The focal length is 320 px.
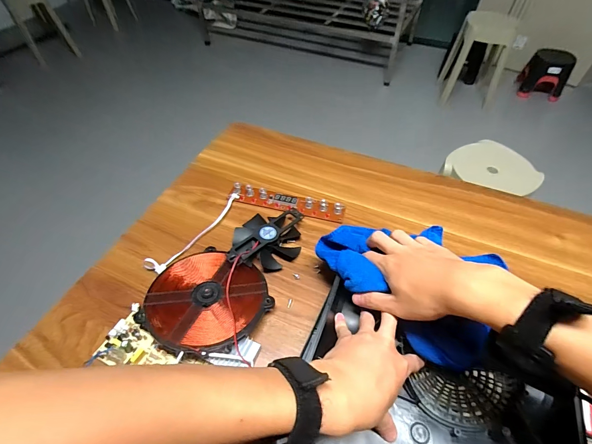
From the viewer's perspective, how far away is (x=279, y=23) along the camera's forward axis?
7.986 feet

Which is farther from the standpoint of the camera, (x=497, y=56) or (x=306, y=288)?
(x=497, y=56)

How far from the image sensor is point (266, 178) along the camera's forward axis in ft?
2.016

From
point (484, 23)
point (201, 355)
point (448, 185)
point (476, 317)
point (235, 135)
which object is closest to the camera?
point (476, 317)

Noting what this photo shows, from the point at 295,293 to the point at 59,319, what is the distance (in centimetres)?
33.3

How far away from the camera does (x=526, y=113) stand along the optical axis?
2176 mm

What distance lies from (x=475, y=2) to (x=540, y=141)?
3.547 feet

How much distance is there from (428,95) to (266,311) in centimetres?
258.6

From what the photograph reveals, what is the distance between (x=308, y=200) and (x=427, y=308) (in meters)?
0.295

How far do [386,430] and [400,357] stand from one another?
85mm

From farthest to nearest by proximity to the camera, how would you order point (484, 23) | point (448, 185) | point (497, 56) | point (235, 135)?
point (497, 56) → point (484, 23) → point (235, 135) → point (448, 185)

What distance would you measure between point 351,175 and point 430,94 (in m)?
2.294

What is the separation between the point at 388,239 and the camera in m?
0.391

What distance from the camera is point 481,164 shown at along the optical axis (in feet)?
3.436

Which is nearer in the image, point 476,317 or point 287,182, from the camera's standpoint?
point 476,317

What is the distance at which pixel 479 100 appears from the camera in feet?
7.112

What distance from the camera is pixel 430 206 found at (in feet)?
1.835

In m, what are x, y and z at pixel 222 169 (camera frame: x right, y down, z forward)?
(-0.139, -0.100, 0.607)

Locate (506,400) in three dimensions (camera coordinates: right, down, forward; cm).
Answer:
(23.3, 19.8, 35.4)

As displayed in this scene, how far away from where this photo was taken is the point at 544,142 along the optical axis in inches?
81.50

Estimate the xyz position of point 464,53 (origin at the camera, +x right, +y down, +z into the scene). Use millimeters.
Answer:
(975, -977, 1851)

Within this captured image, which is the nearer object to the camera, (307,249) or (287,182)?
(307,249)

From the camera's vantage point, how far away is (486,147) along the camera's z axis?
3.462 feet
